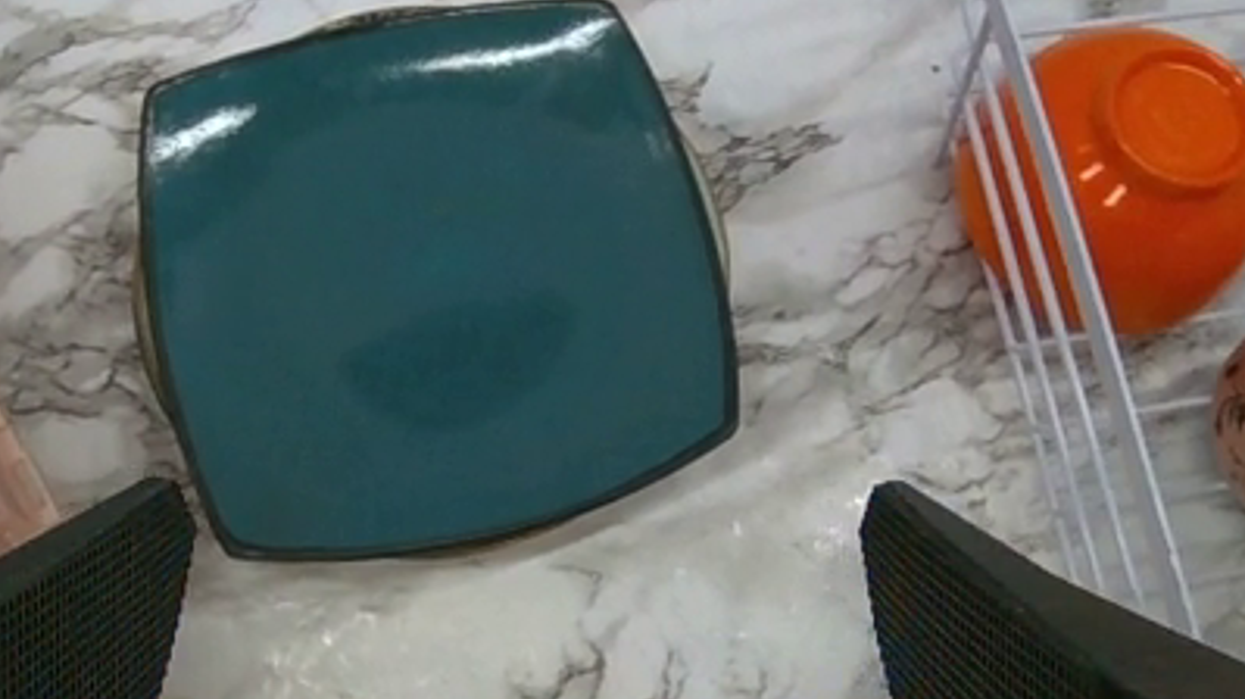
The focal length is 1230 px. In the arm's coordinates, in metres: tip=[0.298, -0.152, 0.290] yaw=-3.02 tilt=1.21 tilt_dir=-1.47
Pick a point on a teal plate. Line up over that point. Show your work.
Teal plate: at (438, 326)
Spot straight below the gripper: (507, 678)
Gap right in the image ≈ -0.025 m
Gap up in the image ≈ 0.110 m
Image right, in the arm's axes = (cos(yaw), sin(yaw)) = (cos(-3.02), sin(-3.02)) = (-0.993, -0.121)
Image up, in the arm's axes = (-sin(yaw), cos(yaw)) = (0.121, -0.993)
Move = gap right · image right + gap up · image up = -0.025 · (-0.993, -0.121) + 0.110 · (0.121, -0.993) = (0.038, -0.106) m
New position = tip + move = (0.298, -0.152) + (0.038, -0.106) = (0.336, -0.258) m
Distance to move = √(0.038² + (-0.106)²) = 0.113 m
Lined up already (within 0.02 m)? 0.113 ≥ 0.02, so no
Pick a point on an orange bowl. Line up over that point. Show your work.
Orange bowl: at (1168, 138)
Spot straight below the gripper: (507, 678)
Gap right in the image ≈ 0.208 m
Gap up in the image ≈ 0.161 m
Image right, in the arm's axes = (cos(yaw), sin(yaw)) = (cos(-3.02), sin(-3.02)) = (-0.993, -0.121)
Image up, in the arm's axes = (-sin(yaw), cos(yaw)) = (0.121, -0.993)
Move = gap right · image right + gap up · image up = 0.208 · (-0.993, -0.121) + 0.161 · (0.121, -0.993) = (-0.187, -0.185) m
New position = tip + move = (0.298, -0.152) + (-0.187, -0.185) = (0.111, -0.337) m
Distance to move = √((-0.187)² + (-0.185)²) = 0.263 m
Lined up already (within 0.02 m)? 0.263 ≥ 0.02, so no
